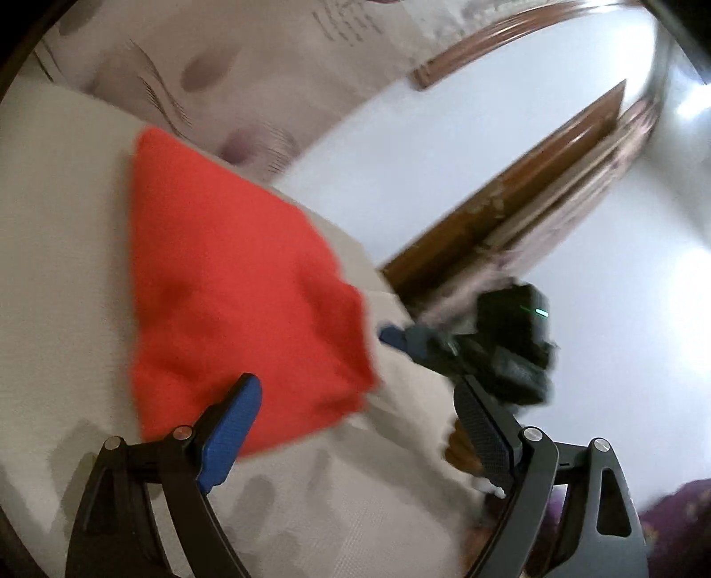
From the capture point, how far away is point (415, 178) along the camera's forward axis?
23.95 inches

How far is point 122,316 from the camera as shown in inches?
4.16

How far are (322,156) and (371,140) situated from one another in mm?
102

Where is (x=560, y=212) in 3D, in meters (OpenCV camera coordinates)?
(0.940, -0.404, 0.949)

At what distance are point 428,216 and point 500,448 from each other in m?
0.790

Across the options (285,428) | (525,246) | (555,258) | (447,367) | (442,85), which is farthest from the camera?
(555,258)

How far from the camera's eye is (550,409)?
1.209 meters

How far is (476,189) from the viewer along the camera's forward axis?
0.761 metres

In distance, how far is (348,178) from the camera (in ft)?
1.695

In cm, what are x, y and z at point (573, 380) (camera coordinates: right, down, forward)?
(127.7, 46.9, 116.9)

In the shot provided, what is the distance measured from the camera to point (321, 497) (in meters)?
0.145

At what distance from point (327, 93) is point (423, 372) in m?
0.505

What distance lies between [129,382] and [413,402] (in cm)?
34.8

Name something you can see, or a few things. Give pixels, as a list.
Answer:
- beige bed [58, 249]

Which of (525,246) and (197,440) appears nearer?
(197,440)

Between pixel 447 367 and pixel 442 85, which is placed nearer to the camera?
pixel 447 367

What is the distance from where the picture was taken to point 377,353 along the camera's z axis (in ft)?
1.219

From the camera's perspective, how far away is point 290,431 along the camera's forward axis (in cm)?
16.2
